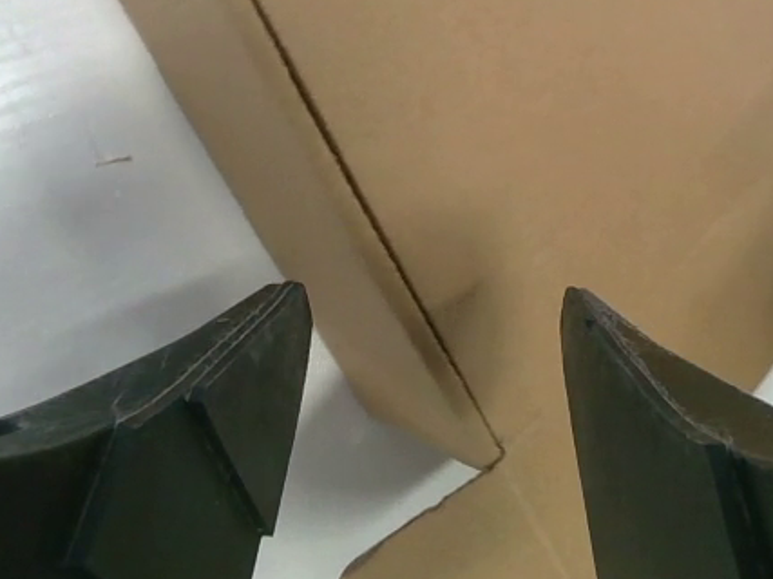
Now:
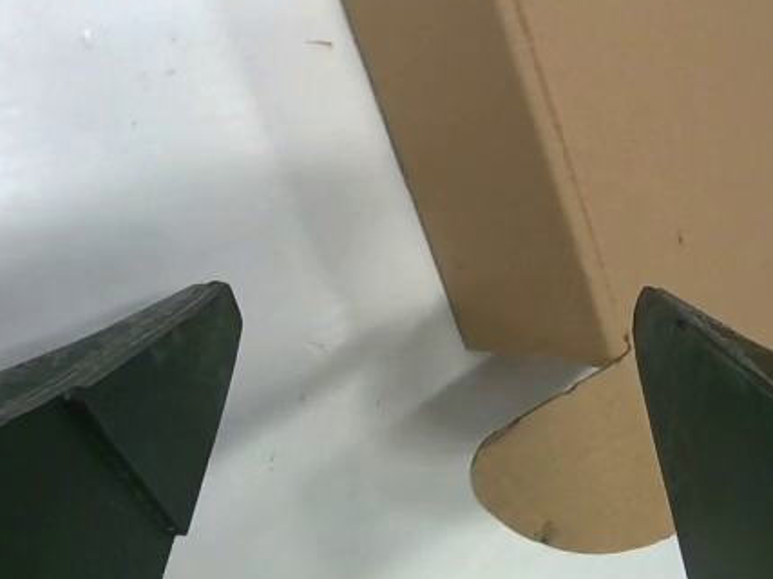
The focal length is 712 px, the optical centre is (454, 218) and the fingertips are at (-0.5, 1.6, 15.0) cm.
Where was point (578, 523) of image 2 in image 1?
out of view
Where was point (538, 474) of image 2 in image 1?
out of view
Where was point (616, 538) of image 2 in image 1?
out of view
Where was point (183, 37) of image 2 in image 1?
out of view
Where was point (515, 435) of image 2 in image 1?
[381, 557]
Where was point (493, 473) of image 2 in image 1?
out of view
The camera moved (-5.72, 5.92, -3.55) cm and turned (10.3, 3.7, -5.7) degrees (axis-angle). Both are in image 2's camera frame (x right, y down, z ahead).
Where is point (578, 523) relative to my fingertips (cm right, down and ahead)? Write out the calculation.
Match in image 1: out of view, so can't triangulate
Depth by eye ≈ 19.6 cm
Right of the camera = (x - centre x) · depth / focal length = (578 - 454) · 19.6 / 712 = 3.4 cm
Down from the camera = (y - centre y) · depth / focal length = (523 - 218) · 19.6 / 712 = 8.4 cm
From the fingertips = (right, down, depth) - fingertips = (3.4, 8.4, 19.6) - (-0.5, 1.6, 15.0) = (3.9, 6.8, 4.6) cm
Would the fingertips close on that exact spot? no
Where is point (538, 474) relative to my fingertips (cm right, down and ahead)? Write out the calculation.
Match in image 1: out of view, so can't triangulate
Depth by eye ≈ 19.3 cm
Right of the camera = (x - centre x) · depth / focal length = (538 - 454) · 19.3 / 712 = 2.3 cm
Down from the camera = (y - centre y) · depth / focal length = (474 - 218) · 19.3 / 712 = 6.9 cm
From the fingertips = (right, down, depth) - fingertips = (2.3, 6.9, 19.3) - (-0.5, 1.6, 15.0) = (2.8, 5.3, 4.3) cm
Would the fingertips close on that exact spot? no
